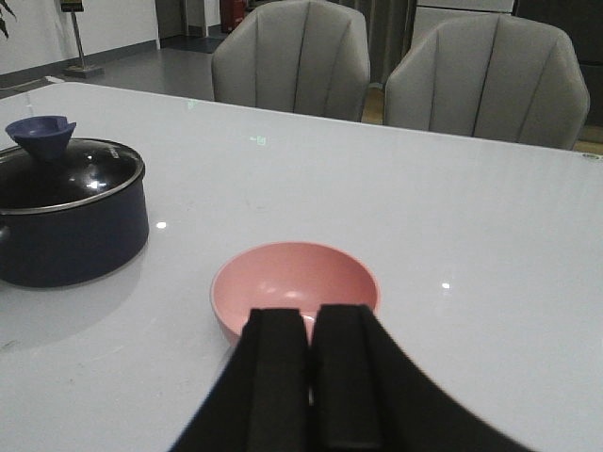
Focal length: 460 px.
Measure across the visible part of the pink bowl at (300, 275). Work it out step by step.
Physical size ≈ 13.2 cm
Opposite edges: (211, 296), (376, 283)
Size in pixels = √((376 − 211)² + (296 − 283)²) = 166 px
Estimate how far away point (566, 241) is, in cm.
55.2
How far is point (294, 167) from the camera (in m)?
0.714
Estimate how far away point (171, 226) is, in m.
0.547
